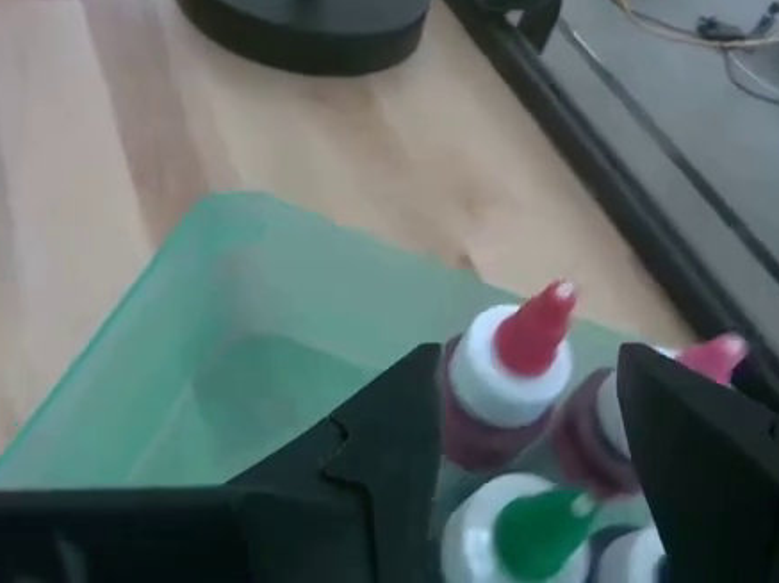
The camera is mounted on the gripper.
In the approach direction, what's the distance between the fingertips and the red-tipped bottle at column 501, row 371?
23 mm
